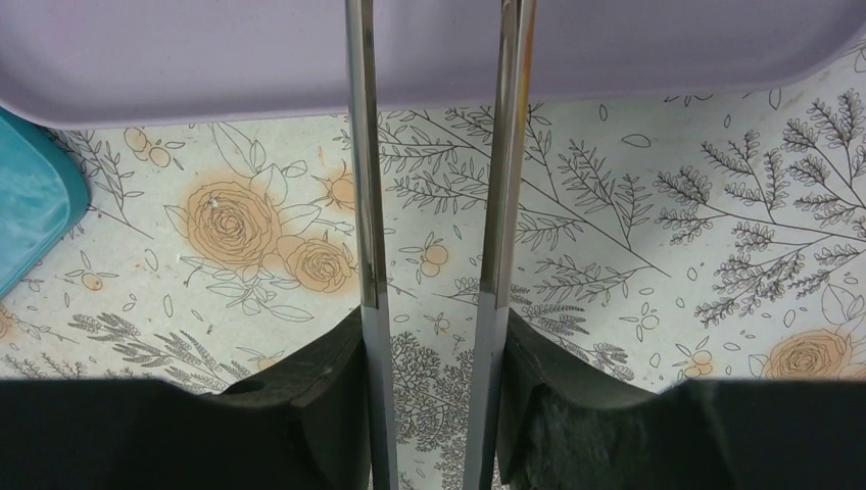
Q1. Please report the left/right offset of the lilac tray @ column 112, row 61 from the gripper.
[1] left 11.6 cm
[2] right 11.6 cm
A1. 1

Q2. What's the z-distance of the teal lid from the camera?
[1] 31.1 cm
[2] 17.8 cm
A2. 2

Q3. sideways offset the teal lid vs gripper
[1] right 16.0 cm
[2] left 16.0 cm
A3. 2

Q4. Along the gripper's pointing direction, how far is the fingertip plane from the lilac tray?
[1] 16.4 cm
[2] 10.8 cm
[3] 25.0 cm
[4] 7.1 cm
A4. 4

